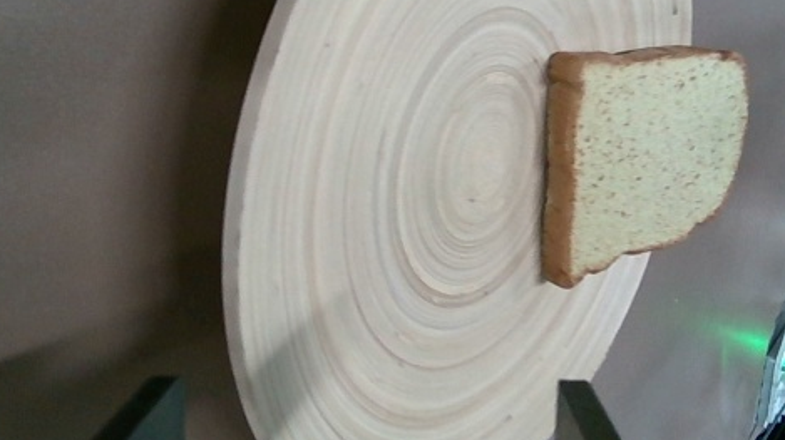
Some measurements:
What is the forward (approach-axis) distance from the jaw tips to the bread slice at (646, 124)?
around 0.166 metres
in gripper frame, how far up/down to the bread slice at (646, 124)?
0.060 metres up
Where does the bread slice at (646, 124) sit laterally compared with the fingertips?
0.128 metres to the right
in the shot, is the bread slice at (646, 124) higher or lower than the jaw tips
higher
